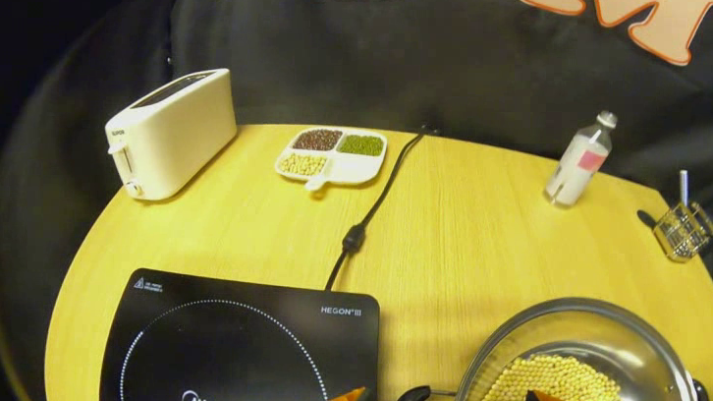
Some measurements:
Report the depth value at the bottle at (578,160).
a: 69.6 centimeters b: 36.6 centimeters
b
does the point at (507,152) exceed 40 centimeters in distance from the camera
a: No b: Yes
b
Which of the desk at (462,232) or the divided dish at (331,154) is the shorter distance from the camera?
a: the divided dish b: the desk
b
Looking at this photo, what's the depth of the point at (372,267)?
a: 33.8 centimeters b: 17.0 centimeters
a
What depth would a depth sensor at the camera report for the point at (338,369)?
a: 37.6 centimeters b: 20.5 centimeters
b
